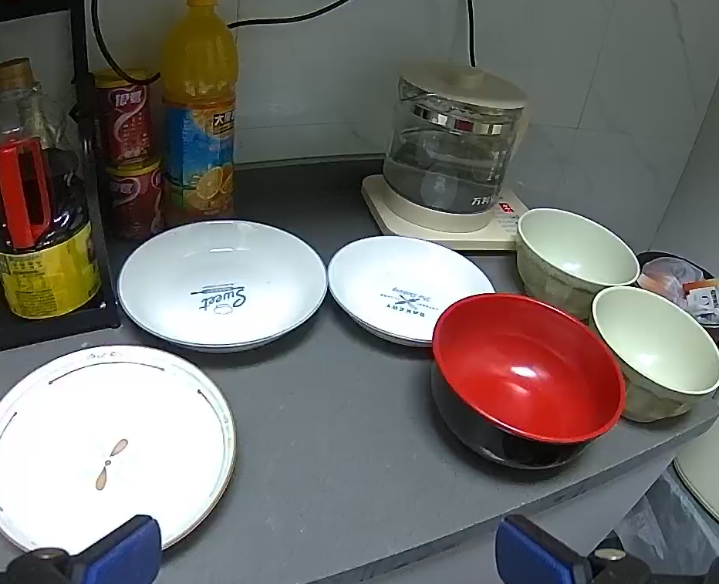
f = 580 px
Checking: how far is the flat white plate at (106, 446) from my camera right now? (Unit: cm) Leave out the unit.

39.1

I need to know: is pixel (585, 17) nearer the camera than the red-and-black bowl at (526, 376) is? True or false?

False.

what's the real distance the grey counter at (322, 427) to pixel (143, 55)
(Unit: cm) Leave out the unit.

43.7

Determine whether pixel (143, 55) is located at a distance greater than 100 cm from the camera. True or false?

False.

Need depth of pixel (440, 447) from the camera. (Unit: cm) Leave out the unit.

45.2

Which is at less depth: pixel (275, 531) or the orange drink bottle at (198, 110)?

pixel (275, 531)

